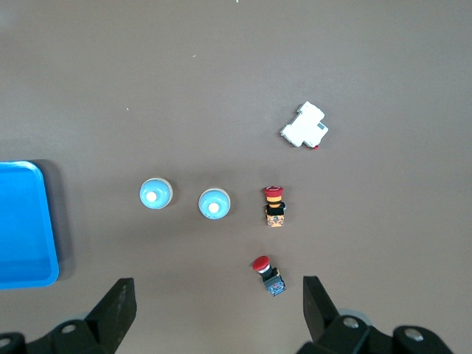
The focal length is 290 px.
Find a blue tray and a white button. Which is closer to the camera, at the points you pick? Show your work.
Blue tray: pixel (28, 258), depth: about 60.8 cm
White button: pixel (214, 206), depth: about 54.9 cm
Comparison: 54.9 < 60.8
Closer: white button
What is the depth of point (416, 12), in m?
0.527
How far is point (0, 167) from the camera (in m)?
0.548
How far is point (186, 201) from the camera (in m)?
0.590
